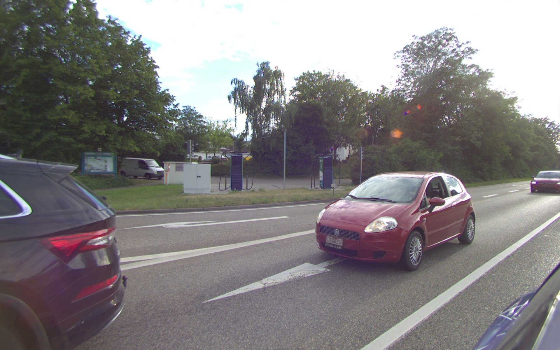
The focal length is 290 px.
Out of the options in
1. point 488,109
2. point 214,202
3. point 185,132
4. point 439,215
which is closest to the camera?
point 439,215

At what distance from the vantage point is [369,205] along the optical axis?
4.64 metres

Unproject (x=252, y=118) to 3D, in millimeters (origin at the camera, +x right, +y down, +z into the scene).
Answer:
(-3102, -6499, 37060)

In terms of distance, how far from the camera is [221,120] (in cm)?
7171

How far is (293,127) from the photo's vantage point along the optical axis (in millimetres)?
38052

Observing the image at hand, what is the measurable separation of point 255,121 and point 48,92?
69.8 feet

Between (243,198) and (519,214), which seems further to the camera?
(243,198)

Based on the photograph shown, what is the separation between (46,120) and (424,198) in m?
22.4

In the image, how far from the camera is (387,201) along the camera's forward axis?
4659 millimetres

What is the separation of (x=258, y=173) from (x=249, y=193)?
2061 centimetres

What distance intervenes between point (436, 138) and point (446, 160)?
3121 mm

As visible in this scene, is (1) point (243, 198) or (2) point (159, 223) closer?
(2) point (159, 223)

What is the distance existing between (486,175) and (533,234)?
4083cm

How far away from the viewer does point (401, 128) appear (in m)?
37.3

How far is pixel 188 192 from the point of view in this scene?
53.3ft

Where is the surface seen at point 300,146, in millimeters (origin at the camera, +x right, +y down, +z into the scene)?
(3181, -3089, 37554)

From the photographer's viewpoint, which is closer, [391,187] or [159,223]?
[391,187]

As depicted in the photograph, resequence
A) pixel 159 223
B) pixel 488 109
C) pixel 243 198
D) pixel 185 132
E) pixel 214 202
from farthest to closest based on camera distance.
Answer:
pixel 185 132
pixel 488 109
pixel 243 198
pixel 214 202
pixel 159 223

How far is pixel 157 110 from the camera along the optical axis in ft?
75.1

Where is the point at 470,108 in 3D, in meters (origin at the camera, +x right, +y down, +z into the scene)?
(22.45, -6.99, 33.50)

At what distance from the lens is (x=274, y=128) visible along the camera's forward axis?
36.4 metres

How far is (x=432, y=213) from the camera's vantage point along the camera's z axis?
466 centimetres

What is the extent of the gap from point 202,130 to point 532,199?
135ft
